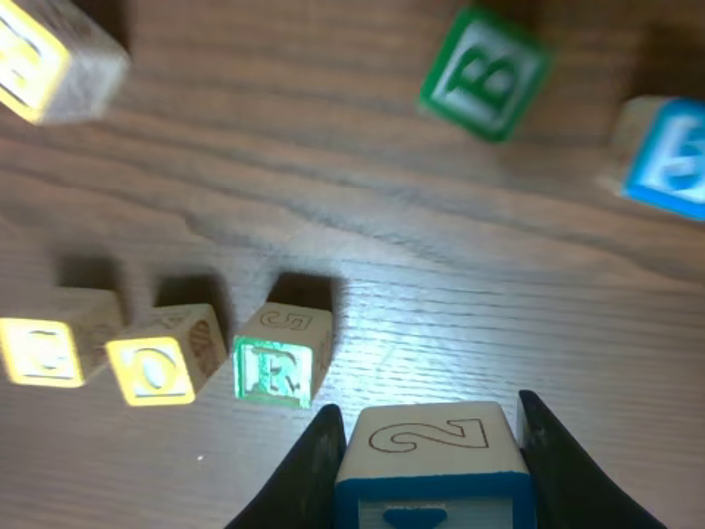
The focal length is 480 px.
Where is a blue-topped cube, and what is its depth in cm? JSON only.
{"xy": [686, 146], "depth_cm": 14.0}
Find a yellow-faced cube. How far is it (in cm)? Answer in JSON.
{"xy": [166, 353], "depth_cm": 18.1}
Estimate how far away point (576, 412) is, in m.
0.21
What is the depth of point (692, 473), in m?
0.21
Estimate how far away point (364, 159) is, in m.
0.18
